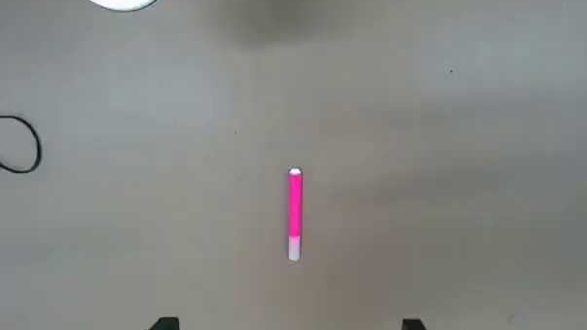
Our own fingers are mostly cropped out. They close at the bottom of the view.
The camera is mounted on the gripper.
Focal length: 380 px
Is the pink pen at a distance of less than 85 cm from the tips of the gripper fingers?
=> Yes.
